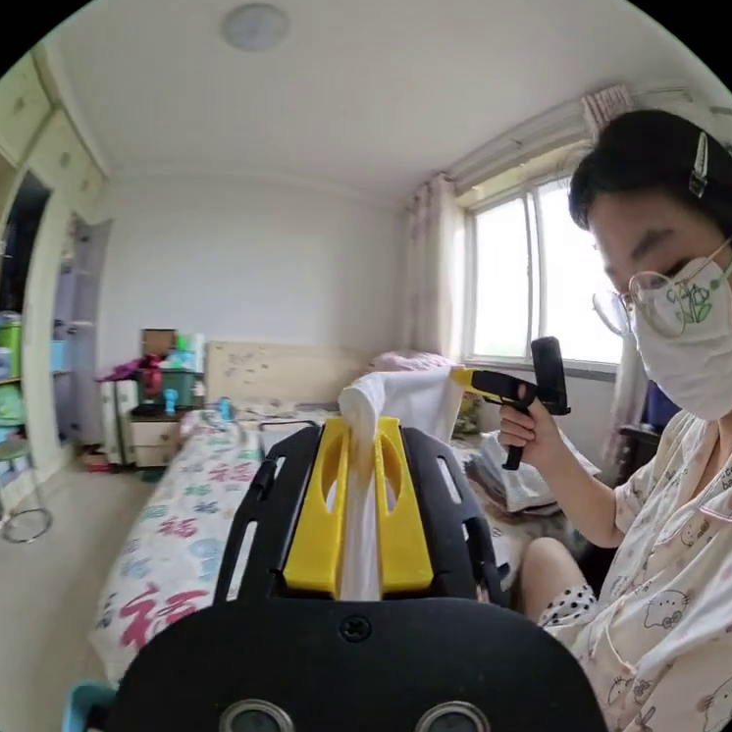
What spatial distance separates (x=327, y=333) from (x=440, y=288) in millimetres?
1166

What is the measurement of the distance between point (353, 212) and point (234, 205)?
1294 millimetres

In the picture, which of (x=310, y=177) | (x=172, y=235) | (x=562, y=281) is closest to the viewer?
(x=562, y=281)

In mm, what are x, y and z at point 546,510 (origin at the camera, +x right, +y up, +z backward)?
(619, -461, -727)

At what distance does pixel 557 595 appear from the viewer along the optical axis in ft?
1.191

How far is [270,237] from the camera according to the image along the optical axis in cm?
257.9

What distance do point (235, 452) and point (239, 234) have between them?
225.5cm

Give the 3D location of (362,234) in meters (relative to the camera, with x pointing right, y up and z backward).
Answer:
(-0.033, 1.491, -2.963)

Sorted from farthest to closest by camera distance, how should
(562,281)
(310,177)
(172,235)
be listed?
(310,177) → (172,235) → (562,281)

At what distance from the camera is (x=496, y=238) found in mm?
2212

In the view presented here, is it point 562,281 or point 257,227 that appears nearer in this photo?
point 562,281

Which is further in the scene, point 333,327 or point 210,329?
point 333,327

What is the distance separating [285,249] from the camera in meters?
2.632

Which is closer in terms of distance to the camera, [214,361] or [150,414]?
[150,414]

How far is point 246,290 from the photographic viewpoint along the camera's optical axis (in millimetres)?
2481

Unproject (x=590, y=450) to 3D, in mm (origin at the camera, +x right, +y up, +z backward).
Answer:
(1302, -429, -1227)

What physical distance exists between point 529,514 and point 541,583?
319 millimetres

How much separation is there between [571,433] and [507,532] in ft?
3.610

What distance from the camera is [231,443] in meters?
1.330

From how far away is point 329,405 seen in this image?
2606 millimetres

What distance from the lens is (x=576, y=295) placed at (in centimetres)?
158.1

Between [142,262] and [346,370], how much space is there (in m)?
2.358

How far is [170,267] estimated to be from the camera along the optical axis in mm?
2190
